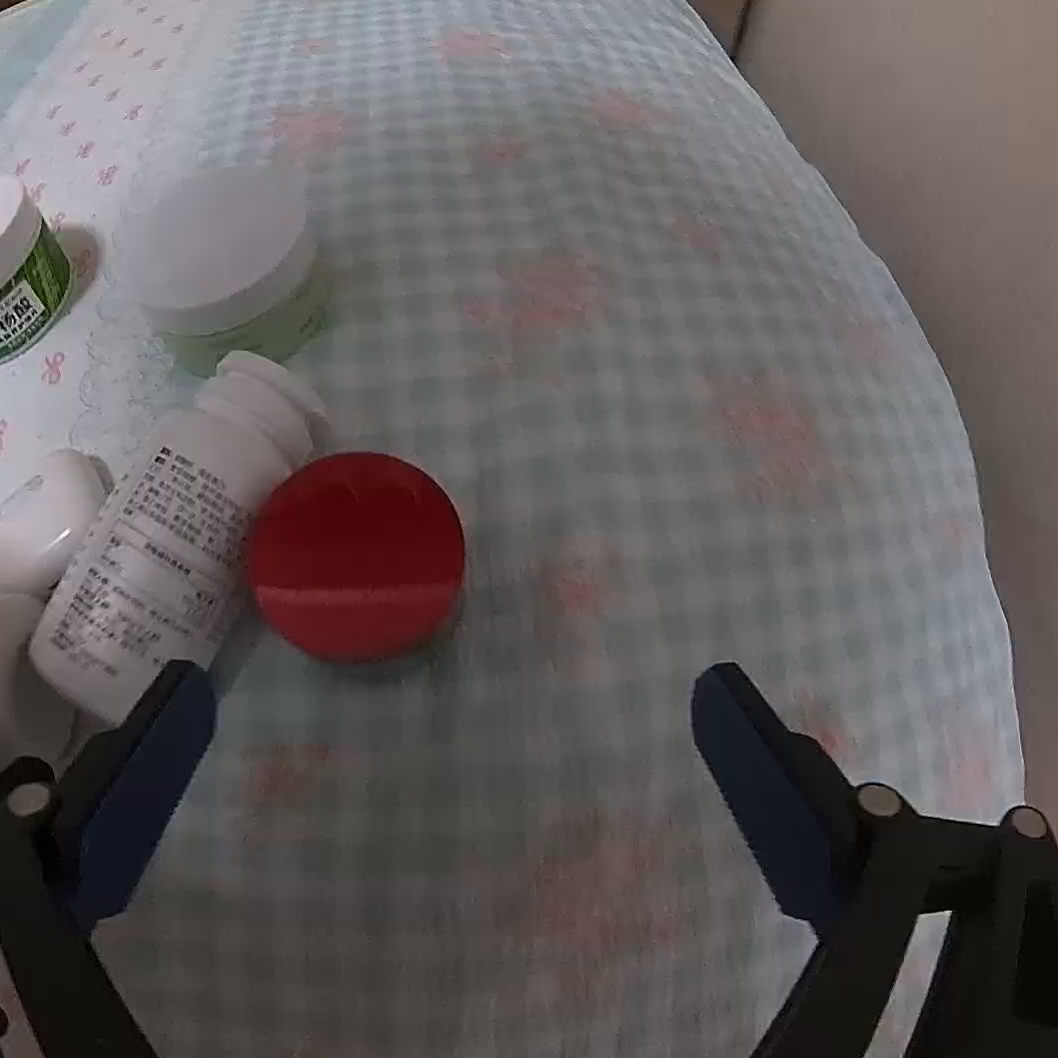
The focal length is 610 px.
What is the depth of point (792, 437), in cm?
19.7
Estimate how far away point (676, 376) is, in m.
0.205
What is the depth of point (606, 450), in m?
0.192
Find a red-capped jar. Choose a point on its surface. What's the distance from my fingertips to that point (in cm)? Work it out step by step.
Where the fingertips would meet: at (453, 664), depth ≈ 12.9 cm
Red-capped jar: at (355, 563), depth ≈ 14.0 cm
Forward = object depth - fingertip depth = 14.0 - 12.9 = 1.1 cm
Right of the fingertips ≈ -2.2 cm
Down from the fingertips ≈ -2.1 cm
Distance = √(forward² + right² + down²) = √(1.1² + (-2.2)² + (-2.1)²) = 3.2 cm
